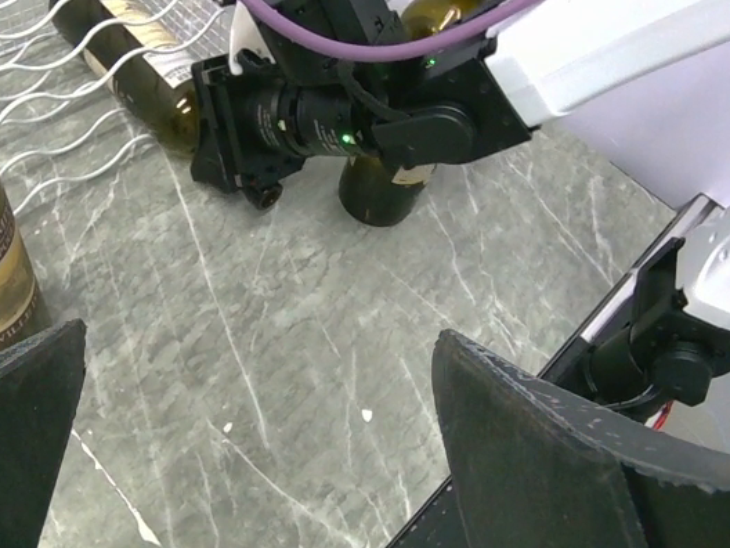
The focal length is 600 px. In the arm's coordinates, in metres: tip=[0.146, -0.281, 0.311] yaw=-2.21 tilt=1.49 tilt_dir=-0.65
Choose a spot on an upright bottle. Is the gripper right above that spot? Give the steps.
Upright bottle: pixel (380, 193)
Where the gripper would land: (184, 546)
Offset right in the picture: about 0.136 m
Offset up in the picture: about 0.277 m
Picture right, in the arm's axes = (cos(yaw), sin(yaw)) = (cos(-2.21), sin(-2.21)) = (-0.597, -0.803)
Picture up, in the arm's axes = (-sin(yaw), cos(yaw)) = (0.803, -0.597)
Move = offset right * picture right + offset up * picture up = 0.136 * (-0.597, -0.803) + 0.277 * (0.803, -0.597) = (0.141, -0.275) m
Target = tip + move = (0.146, -0.281) + (0.141, -0.275) = (0.287, -0.556) m
Length of the move = sqrt(0.141^2 + (-0.275)^2) = 0.309 m
Lined up (within 0.02 m)? 0.309 >= 0.02, so no
